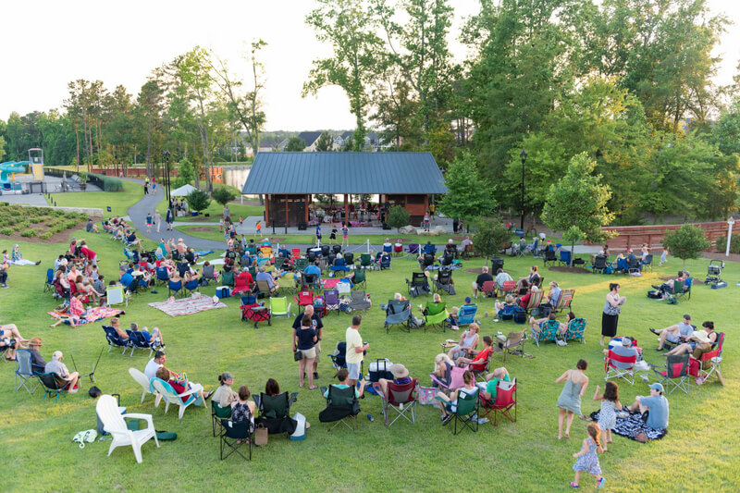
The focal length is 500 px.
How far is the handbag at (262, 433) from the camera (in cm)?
791.4
